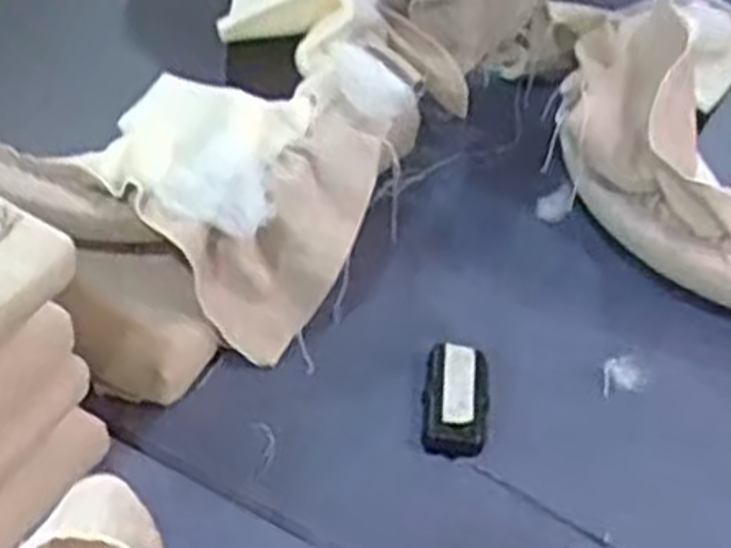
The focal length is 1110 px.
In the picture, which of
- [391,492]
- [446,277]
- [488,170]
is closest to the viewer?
[391,492]

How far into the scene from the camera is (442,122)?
1.18 m

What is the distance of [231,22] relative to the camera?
1.14 meters

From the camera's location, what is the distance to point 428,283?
986mm

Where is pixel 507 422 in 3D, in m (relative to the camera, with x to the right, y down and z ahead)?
(0.121, 0.127, 0.951)

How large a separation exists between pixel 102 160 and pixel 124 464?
0.25m

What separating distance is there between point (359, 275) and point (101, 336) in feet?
0.76

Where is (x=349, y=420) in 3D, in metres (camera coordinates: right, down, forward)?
(-0.013, 0.122, 0.916)

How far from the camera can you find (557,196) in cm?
107.0

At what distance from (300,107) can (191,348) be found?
243 millimetres

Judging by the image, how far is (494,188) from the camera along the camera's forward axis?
1110mm

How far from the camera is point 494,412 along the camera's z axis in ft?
3.14

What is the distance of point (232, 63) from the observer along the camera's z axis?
1.10 meters

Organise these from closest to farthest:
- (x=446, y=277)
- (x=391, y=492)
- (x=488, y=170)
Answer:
(x=391, y=492), (x=446, y=277), (x=488, y=170)

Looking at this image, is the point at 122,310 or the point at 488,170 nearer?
the point at 122,310

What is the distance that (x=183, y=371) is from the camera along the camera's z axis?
0.89m

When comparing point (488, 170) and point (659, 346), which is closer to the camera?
point (659, 346)

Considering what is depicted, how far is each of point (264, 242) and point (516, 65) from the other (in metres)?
0.49

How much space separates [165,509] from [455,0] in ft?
2.39

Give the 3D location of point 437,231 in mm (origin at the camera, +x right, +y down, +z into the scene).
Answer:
(67, -40, 1062)

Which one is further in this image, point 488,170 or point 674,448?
point 488,170

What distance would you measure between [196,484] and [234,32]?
494 mm

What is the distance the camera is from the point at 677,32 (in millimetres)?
1075
